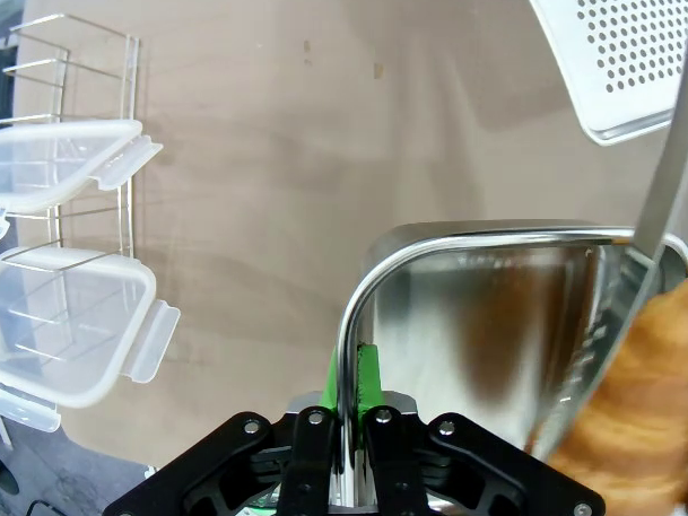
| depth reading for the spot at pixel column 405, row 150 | 30.7 cm. |
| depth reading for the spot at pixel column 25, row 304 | 27.6 cm. |
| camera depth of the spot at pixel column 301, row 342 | 34.9 cm. |
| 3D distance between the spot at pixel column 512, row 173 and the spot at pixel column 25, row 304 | 42.5 cm. |
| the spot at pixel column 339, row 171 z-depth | 31.3 cm. |
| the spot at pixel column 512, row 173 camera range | 30.6 cm. |
